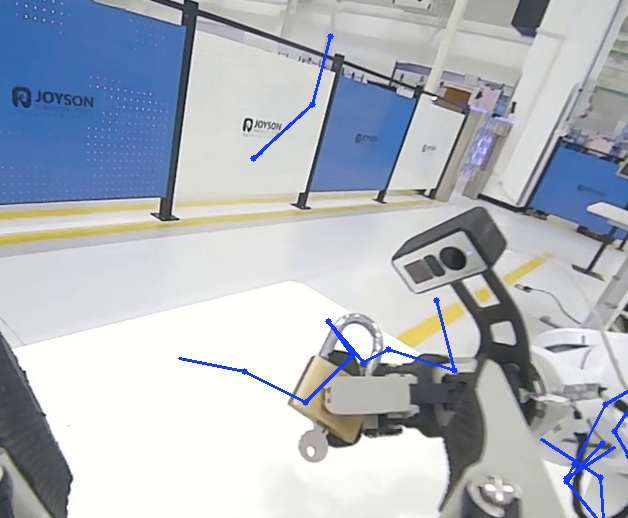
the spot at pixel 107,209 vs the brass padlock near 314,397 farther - the spot at pixel 107,209
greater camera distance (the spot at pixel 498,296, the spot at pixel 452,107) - the spot at pixel 452,107
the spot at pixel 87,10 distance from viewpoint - 206 cm
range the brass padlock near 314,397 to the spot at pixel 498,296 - 16 cm
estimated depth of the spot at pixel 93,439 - 41 cm
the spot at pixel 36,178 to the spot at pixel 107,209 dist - 52 cm
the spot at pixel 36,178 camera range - 213 cm
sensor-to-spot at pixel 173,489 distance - 39 cm
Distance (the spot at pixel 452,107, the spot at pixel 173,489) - 560 cm
